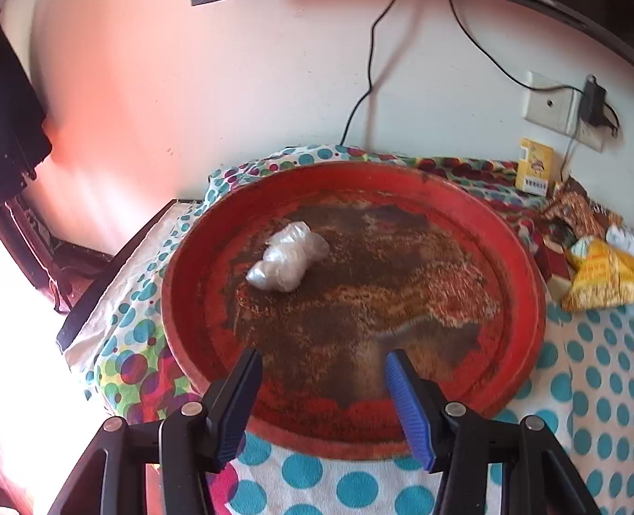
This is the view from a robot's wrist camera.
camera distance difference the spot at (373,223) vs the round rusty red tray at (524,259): 0.102 m
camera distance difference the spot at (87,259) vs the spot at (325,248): 0.933 m
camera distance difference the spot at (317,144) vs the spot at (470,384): 0.324 m
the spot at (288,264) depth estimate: 0.218 m
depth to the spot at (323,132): 0.468 m
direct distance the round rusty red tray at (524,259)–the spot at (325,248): 0.183 m
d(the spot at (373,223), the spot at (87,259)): 1.597 m
